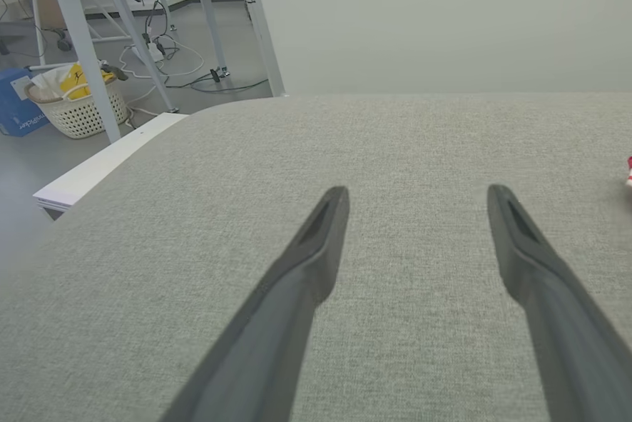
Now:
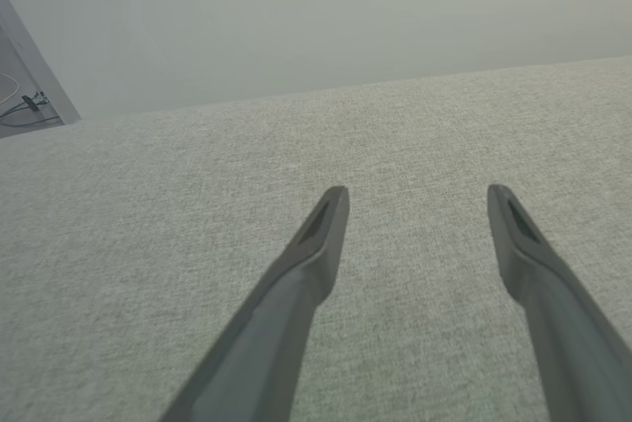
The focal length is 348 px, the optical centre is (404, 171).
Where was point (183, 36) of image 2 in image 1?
[368, 43]
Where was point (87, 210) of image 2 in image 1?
[365, 140]
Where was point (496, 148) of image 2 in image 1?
[599, 141]
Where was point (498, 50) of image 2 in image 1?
[612, 75]
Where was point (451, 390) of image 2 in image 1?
[563, 231]
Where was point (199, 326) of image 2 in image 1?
[442, 192]
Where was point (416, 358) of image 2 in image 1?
[547, 218]
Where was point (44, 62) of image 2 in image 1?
[273, 50]
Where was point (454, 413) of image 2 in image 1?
[564, 238]
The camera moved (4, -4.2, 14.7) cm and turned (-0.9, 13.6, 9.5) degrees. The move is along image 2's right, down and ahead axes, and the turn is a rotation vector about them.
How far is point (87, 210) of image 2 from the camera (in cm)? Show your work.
Match in image 1: (365, 140)
Lens distortion: too large to triangulate
Estimated depth ~ 16.8 cm
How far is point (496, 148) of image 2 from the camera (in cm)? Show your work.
Match in image 1: (599, 141)
Lens distortion: small
Corrected for the turn = (599, 141) rotated by (0.9, -13.6, -9.5) degrees = (495, 116)
Parallax in y = 116 - 148 = -32 px
Pixels from centre = 116 - 171 = -55 px
Depth = (focal length * move down - pixels from centre * move ahead) / parallax = (348 * (-4.2) - (-55) * 14.7) / (-32) = (-1461.6 - (-808.5)) / (-32) = -653.1 / (-32) = 20.4 cm
